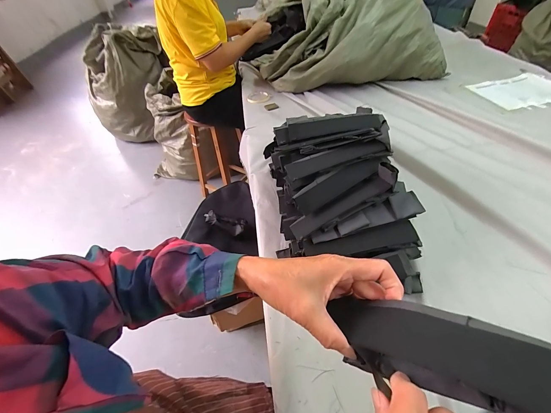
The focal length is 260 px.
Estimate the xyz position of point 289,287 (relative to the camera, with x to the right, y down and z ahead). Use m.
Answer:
(0.013, 0.072, 0.228)

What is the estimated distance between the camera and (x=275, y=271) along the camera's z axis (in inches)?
9.50

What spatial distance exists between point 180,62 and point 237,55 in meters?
0.25

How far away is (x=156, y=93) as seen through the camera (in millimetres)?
1668

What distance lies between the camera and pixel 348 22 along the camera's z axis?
3.124ft

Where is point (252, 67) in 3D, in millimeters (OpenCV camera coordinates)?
(-118, -702, 1306)

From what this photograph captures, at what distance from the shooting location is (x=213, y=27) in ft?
3.26

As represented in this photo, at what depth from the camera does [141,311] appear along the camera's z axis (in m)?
0.30

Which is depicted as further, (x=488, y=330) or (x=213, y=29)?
(x=213, y=29)

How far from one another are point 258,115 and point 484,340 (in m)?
0.92

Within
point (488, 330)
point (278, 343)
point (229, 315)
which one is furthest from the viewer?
point (229, 315)

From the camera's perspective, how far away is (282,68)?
1.01m

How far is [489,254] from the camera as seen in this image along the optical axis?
19.86 inches

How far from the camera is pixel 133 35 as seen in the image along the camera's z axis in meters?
2.04

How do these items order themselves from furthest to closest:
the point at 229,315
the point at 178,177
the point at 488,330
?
the point at 178,177
the point at 229,315
the point at 488,330

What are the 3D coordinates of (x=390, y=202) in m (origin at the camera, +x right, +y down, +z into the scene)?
(0.199, -0.007, 0.447)

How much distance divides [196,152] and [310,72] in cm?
93.0

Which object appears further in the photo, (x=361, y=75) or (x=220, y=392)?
(x=361, y=75)

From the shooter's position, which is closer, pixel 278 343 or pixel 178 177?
pixel 278 343

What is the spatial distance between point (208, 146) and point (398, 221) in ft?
4.48

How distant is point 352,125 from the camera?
52.5 centimetres

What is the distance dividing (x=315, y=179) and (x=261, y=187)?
0.23m

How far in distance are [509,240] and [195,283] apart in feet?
1.98
